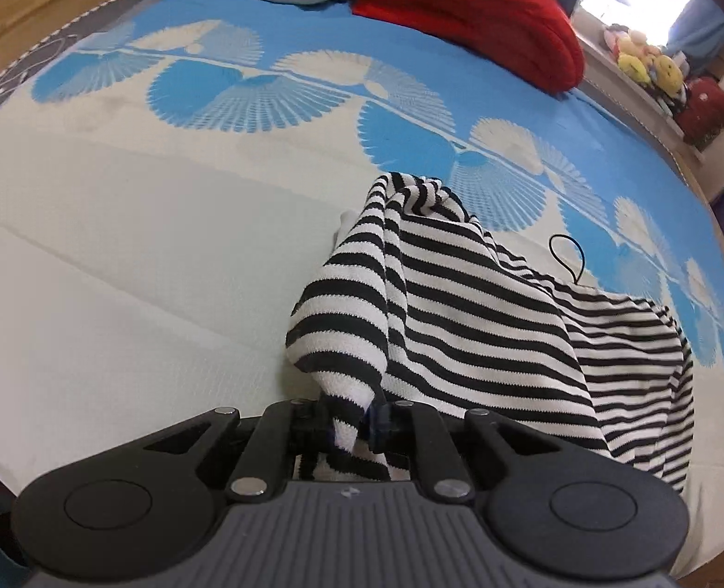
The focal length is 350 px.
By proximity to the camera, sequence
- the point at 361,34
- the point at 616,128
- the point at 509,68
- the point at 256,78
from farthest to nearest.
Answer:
1. the point at 616,128
2. the point at 509,68
3. the point at 361,34
4. the point at 256,78

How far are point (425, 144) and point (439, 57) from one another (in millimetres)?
337

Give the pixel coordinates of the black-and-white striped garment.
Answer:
[457,319]

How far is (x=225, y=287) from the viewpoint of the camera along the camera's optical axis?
9.99 inches

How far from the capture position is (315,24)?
50.3 centimetres

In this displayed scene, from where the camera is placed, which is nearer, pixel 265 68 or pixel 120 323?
pixel 120 323

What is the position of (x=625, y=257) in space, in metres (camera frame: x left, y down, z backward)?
(-0.438, -0.064, -0.449)

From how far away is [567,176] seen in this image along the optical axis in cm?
48.9

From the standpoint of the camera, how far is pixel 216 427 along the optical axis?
3.17 inches

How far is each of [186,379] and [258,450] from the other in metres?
0.18

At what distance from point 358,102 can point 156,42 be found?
37.8 centimetres

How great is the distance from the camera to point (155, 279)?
0.785 feet

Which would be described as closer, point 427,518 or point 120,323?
point 427,518

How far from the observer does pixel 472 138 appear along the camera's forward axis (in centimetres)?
43.9

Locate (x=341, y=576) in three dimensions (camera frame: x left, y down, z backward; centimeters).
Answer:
(0.3, 4.1, -3.8)

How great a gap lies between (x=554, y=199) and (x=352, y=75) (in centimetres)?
35.0

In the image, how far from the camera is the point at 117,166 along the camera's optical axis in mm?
269

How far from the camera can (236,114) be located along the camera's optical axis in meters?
0.34
